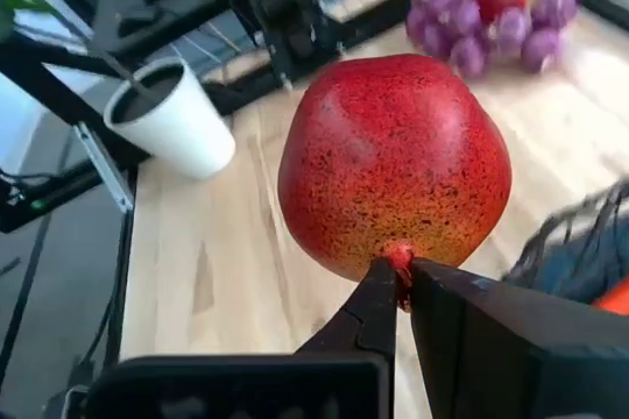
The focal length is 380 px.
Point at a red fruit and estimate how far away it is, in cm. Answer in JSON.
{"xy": [395, 176], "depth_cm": 11.5}
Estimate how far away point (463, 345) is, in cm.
6.3
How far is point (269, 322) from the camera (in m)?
0.40
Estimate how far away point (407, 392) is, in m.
0.32
